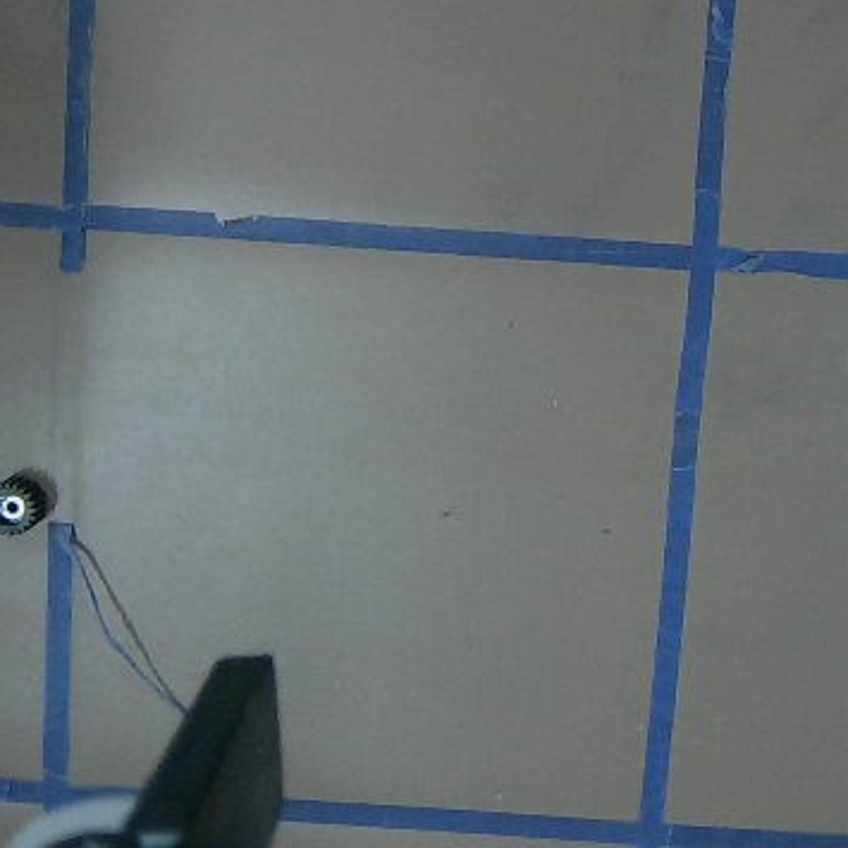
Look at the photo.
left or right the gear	left
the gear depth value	438 mm
